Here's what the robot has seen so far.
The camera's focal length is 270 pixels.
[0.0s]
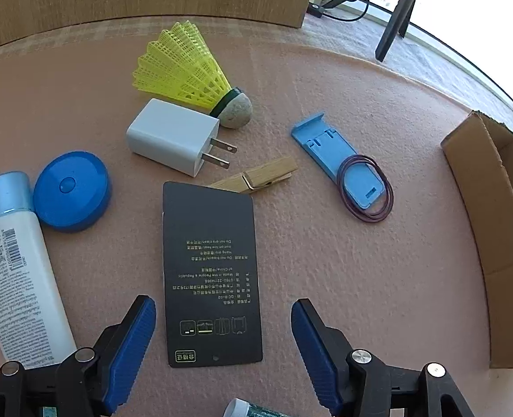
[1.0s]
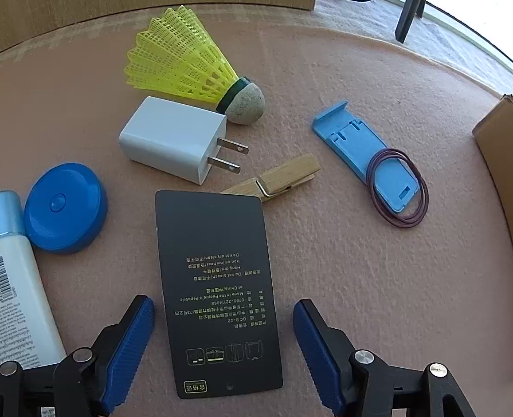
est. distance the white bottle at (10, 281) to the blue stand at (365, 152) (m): 0.205
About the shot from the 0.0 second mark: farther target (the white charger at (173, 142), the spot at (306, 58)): spot at (306, 58)
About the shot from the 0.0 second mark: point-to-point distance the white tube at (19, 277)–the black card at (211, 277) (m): 0.100
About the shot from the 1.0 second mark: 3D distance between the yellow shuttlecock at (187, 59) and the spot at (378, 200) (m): 0.132
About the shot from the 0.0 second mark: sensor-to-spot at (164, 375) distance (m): 0.113
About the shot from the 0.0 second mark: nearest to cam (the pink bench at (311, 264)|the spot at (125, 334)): spot at (125, 334)
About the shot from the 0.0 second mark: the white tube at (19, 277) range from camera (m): 0.089
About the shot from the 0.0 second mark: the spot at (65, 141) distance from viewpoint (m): 0.151
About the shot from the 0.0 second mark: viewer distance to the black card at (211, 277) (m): 0.134
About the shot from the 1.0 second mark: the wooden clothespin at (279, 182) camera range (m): 0.134
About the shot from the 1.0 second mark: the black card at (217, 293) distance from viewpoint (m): 0.114
